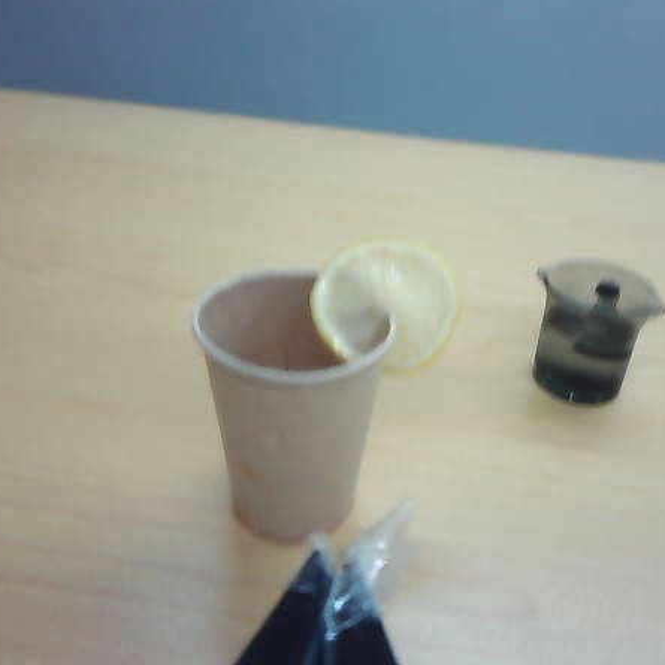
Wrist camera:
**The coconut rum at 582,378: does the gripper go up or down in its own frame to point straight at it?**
For pointing at the coconut rum at 582,378, the required vertical shift in the gripper frame is down.

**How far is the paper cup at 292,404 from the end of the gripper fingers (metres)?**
The fingertips are 0.149 metres from the paper cup at 292,404.

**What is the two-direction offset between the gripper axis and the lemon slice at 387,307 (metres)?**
In the tool frame, pointing the fingers straight at the lemon slice at 387,307 calls for a shift of 0.004 metres to the right and 0.050 metres down.

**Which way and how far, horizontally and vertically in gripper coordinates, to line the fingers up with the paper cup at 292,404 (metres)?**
To line the gripper up with the paper cup at 292,404 in its own frame, it should move 0.029 metres to the left and 0.068 metres down.

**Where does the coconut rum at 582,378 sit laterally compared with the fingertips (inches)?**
4.2 inches to the right.

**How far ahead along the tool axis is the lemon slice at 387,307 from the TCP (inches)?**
Roughly 6.7 inches.

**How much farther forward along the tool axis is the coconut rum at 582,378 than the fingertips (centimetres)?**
About 23.6 centimetres along the axis.

